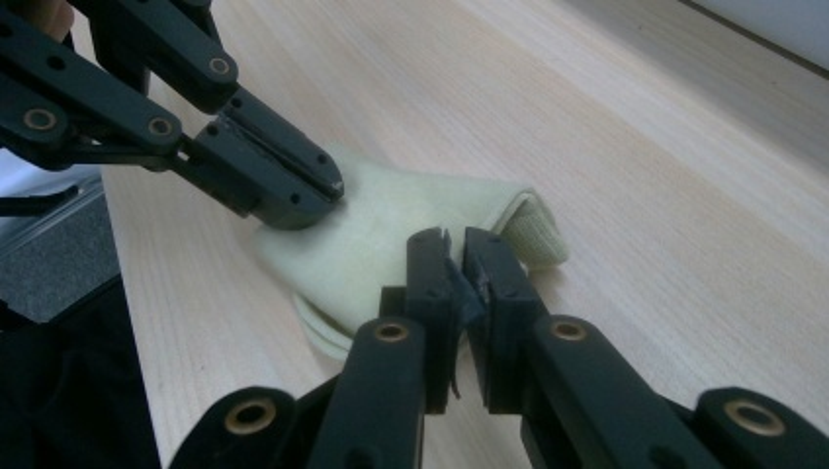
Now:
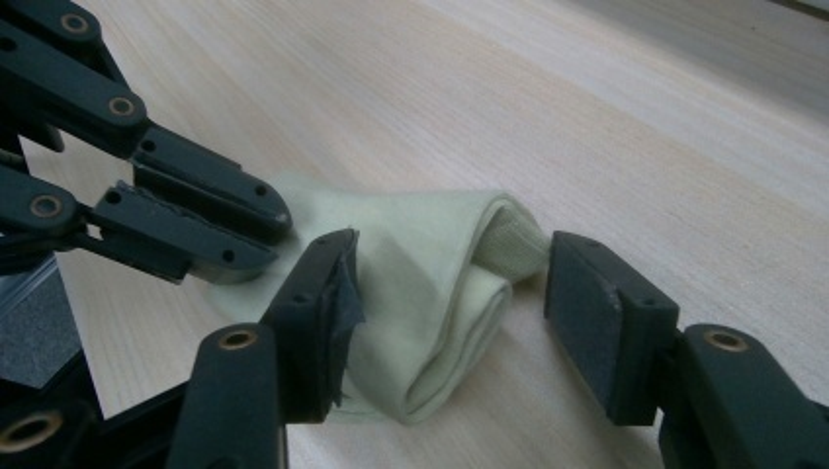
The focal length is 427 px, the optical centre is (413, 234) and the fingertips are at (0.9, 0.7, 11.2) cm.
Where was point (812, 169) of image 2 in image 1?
[807, 210]
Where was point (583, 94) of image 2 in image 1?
[614, 118]
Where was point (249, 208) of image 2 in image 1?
[310, 172]
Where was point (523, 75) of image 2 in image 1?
[561, 93]
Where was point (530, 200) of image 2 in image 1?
[553, 201]
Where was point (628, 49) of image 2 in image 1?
[660, 85]
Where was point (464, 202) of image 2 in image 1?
[494, 192]
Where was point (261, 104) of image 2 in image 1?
[315, 82]
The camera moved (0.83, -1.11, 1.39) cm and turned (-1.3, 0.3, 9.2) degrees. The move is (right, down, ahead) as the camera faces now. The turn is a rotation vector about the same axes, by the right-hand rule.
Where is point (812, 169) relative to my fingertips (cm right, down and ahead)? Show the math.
Match in image 1: (807, 210)
Lens distortion: small
Without the rotation = (807, 210) rotated by (1.3, -0.3, -9.2) degrees = (794, 138)
Parallax in y = 138 - 169 = -31 px
Pixels from centre = 138 - 234 = -96 px
Depth = (focal length × move down - pixels from centre × move ahead) / parallax = (427 × (-1.11) - (-96) × 1.39) / (-31) = (-473.97 - (-133.44)) / (-31) = -340.53 / (-31) = 11.0 cm
Right of the camera = (x - centre x) × depth / focal length = (812 - 413) × 11.0 / 427 = 10.3 cm
Down from the camera = (y - centre y) × depth / focal length = (169 - 234) × 11.0 / 427 = -1.7 cm
Offset = (right, down, depth) - fingertips = (10.3, -1.7, 11.0) - (0.9, 0.7, 11.2) = (9.4, -2.4, -0.2) cm
Between the fingers? no
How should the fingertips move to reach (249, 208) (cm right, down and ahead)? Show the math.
Match in image 1: (310, 172)
Lens distortion: small
Without the rotation = (310, 172) rotated by (1.3, -0.3, -9.2) degrees = (298, 180)
Parallax in x = 298 - 249 = 49 px
Pixels from centre = 298 - 413 = -115 px
Depth = (focal length × move right - pixels from centre × move ahead) / parallax = (427 × 0.83 - (-115) × 1.39) / 49 = (354.41 - (-159.85)) / 49 = 514.26 / 49 = 10.5 cm
Right of the camera = (x - centre x) × depth / focal length = (249 - 413) × 10.5 / 427 = -4.0 cm
Down from the camera = (y - centre y) × depth / focal length = (208 - 234) × 10.5 / 427 = -0.6 cm
Offset = (right, down, depth) - fingertips = (-4.0, -0.6, 10.5) - (0.9, 0.7, 11.2) = (-4.9, -1.3, -0.7) cm
Between the fingers? maybe
